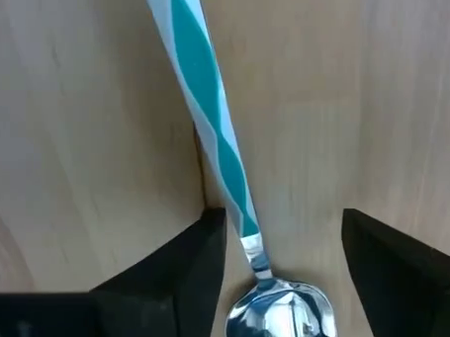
The teal-striped spoon @ (214, 157) lies roughly 40 mm from the fingertips.
